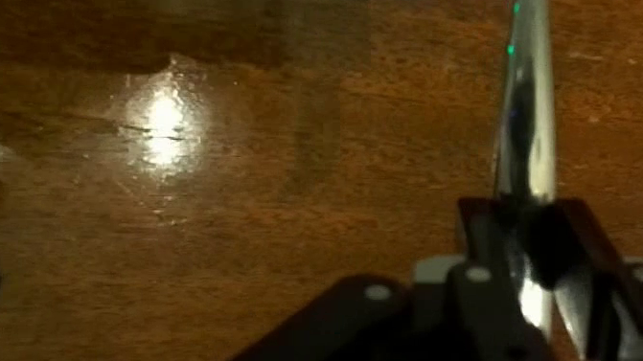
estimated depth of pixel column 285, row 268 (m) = 0.26
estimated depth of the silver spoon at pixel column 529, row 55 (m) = 0.16
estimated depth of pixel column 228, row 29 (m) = 0.23
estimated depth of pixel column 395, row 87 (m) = 0.25
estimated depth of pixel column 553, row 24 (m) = 0.27
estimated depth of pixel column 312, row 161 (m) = 0.25
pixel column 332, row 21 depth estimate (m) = 0.24
